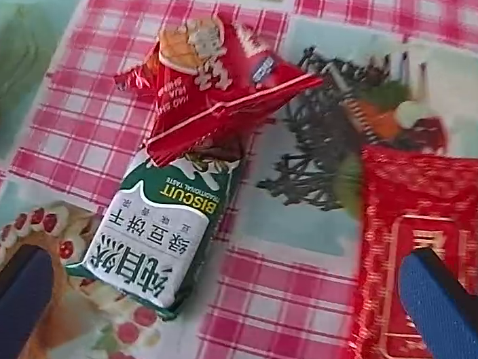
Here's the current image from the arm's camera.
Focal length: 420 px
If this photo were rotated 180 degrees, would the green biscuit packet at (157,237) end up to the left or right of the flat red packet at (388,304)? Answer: right
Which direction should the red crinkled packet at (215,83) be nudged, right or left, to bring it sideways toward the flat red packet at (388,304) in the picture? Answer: right
